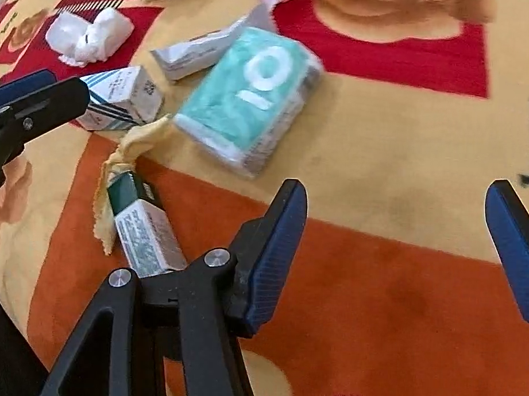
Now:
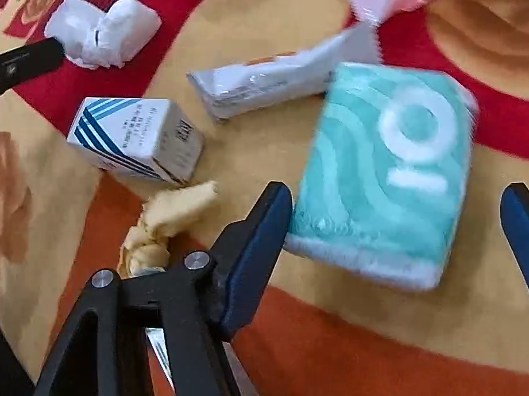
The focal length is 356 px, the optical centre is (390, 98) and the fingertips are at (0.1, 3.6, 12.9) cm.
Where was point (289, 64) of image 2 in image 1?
[215, 37]
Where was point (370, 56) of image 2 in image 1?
[266, 25]
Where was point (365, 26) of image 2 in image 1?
[265, 8]
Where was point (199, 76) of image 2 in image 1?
[158, 51]
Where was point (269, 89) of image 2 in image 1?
[203, 55]
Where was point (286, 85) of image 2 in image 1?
[215, 50]
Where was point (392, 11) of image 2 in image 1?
out of view
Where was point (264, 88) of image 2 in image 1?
[200, 54]
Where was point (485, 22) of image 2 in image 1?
out of view
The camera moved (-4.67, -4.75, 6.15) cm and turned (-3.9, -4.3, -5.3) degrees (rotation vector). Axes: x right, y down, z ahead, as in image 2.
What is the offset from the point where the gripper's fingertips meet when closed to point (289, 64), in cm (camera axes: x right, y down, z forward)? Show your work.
In image 1: (215, 37)
Lens distortion: too large to triangulate
Estimated depth ≈ 13.7 cm
Right of the camera = (x − centre x) × depth / focal length = (289 − 390) × 13.7 / 356 = -3.9 cm
Down from the camera = (y − centre y) × depth / focal length = (64 − 98) × 13.7 / 356 = -1.3 cm
Offset = (right, down, depth) − fingertips = (-3.9, -1.3, 13.7) − (0.1, 3.6, 12.9) = (-4.0, -4.9, 0.8) cm
Would closing now pinch that exact spot? no
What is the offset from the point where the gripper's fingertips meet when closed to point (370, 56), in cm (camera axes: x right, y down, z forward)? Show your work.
In image 1: (266, 25)
Lens distortion: too large to triangulate
Estimated depth ≈ 14.1 cm
Right of the camera = (x − centre x) × depth / focal length = (370 − 390) × 14.1 / 356 = -0.8 cm
Down from the camera = (y − centre y) × depth / focal length = (56 − 98) × 14.1 / 356 = -1.7 cm
Offset = (right, down, depth) − fingertips = (-0.8, -1.7, 14.1) − (0.1, 3.6, 12.9) = (-0.9, -5.3, 1.2) cm
Would closing now pinch that exact spot? no
